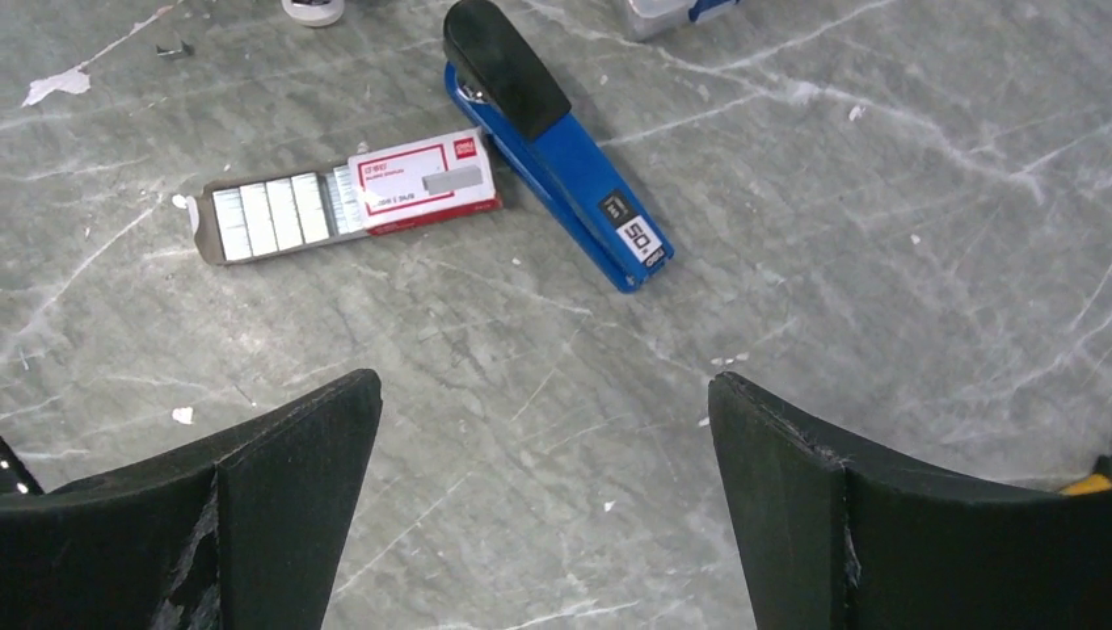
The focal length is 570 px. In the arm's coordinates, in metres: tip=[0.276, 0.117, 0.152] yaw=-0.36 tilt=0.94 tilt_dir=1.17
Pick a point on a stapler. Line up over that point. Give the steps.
Stapler: at (500, 84)
Going straight down, the gripper lands at: (538, 367)
Gap right in the picture ≈ -0.018 m
Gap up in the picture ≈ 0.121 m
Picture right, in the arm's axes = (cos(yaw), sin(yaw)) = (cos(-0.36), sin(-0.36)) = (0.936, -0.352)
Picture up, in the arm's axes = (-sin(yaw), cos(yaw)) = (0.352, 0.936)
Move = gap right × picture right + gap up × picture up = -0.018 × (0.936, -0.352) + 0.121 × (0.352, 0.936) = (0.026, 0.120) m
Target = tip + move = (0.276, 0.117) + (0.026, 0.120) = (0.302, 0.237) m
Length of the move = √(0.026² + 0.120²) = 0.123 m
Lined up before moving (within 0.02 m)? 0.123 ≥ 0.02, so no
